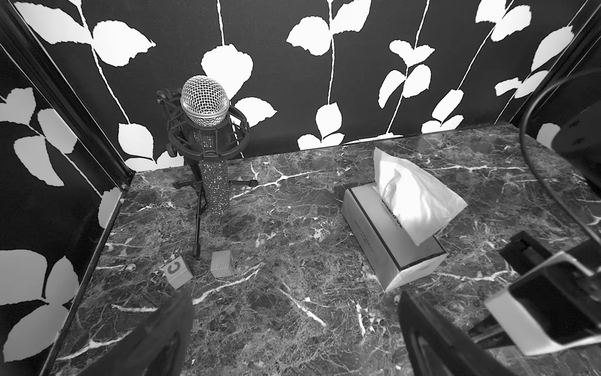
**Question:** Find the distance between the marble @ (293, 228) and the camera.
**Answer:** 41.7 cm from the camera.

